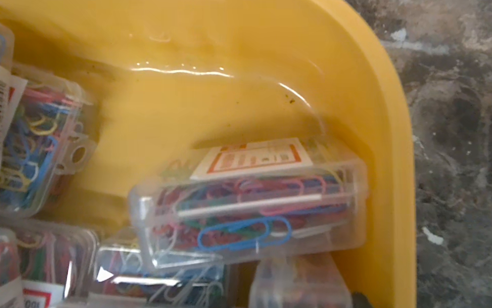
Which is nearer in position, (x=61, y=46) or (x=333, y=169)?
(x=333, y=169)

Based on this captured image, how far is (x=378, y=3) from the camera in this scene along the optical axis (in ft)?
0.496

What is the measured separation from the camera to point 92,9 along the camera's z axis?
4.80 inches

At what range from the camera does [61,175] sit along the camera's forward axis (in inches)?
5.97

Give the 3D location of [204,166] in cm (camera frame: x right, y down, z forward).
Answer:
(-1.3, 0.3, 11.9)

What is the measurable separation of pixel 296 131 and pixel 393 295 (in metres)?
0.080

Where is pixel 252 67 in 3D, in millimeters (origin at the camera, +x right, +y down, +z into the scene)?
(3, -36, 151)

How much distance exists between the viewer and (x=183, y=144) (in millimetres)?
158

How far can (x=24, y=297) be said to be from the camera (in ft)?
0.437

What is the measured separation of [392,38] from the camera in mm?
150

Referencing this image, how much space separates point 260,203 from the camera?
10.2 centimetres

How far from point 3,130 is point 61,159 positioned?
0.86 inches

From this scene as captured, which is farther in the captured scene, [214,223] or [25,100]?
[25,100]

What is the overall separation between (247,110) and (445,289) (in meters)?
0.113

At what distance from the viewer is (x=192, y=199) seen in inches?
4.11

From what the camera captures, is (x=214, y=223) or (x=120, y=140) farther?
(x=120, y=140)

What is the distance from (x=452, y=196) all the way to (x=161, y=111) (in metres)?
0.135
